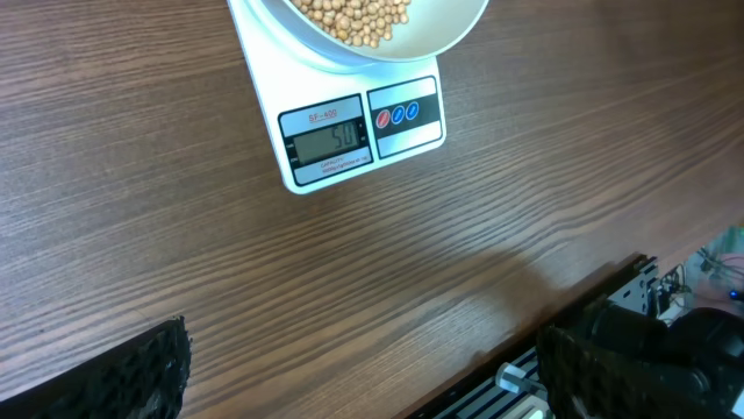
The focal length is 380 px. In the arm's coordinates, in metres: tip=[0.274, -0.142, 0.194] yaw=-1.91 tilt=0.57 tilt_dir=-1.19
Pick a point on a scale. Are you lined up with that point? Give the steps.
Scale: at (355, 111)
Going straight down, the gripper lands at: (249, 230)
Gap right in the image ≈ 0.076 m
Gap up in the image ≈ 0.091 m
Image right, in the arm's axes = (cos(yaw), sin(yaw)) = (cos(-1.91), sin(-1.91)) = (-0.333, -0.943)
Image up, in the arm's axes = (-sin(yaw), cos(yaw)) = (0.943, -0.333)
Move = gap right · image right + gap up · image up = 0.076 · (-0.333, -0.943) + 0.091 · (0.943, -0.333) = (0.061, -0.102) m
New position = tip + move = (0.274, -0.142) + (0.061, -0.102) = (0.335, -0.244) m
Length of the move = √(0.061² + (-0.102)²) = 0.119 m
Lined up (within 0.02 m)? 0.119 ≥ 0.02, so no
